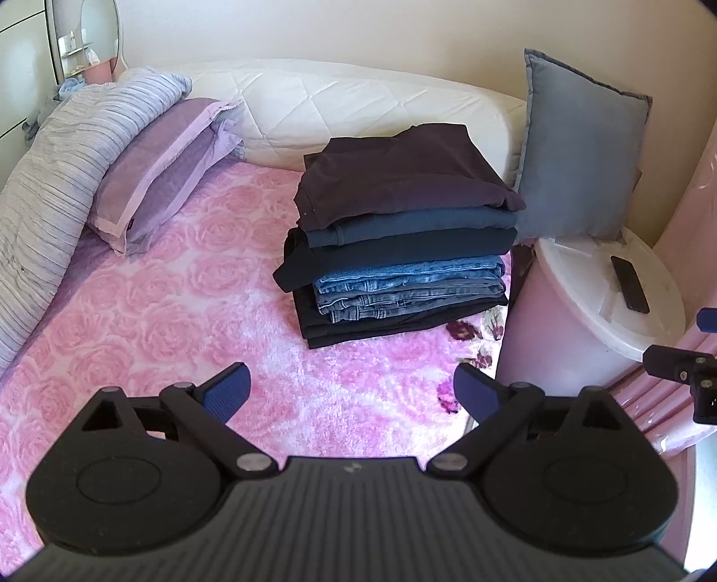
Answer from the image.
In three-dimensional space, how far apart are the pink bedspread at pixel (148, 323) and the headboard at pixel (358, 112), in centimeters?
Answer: 58.9 centimeters
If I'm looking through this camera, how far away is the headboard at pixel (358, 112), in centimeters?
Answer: 64.0 centimeters
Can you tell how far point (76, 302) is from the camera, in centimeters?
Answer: 50.5 centimeters
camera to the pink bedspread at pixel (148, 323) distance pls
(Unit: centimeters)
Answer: 49.3 centimeters
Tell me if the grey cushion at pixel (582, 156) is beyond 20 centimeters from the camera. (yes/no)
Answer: yes
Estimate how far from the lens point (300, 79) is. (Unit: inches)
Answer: 25.9 inches
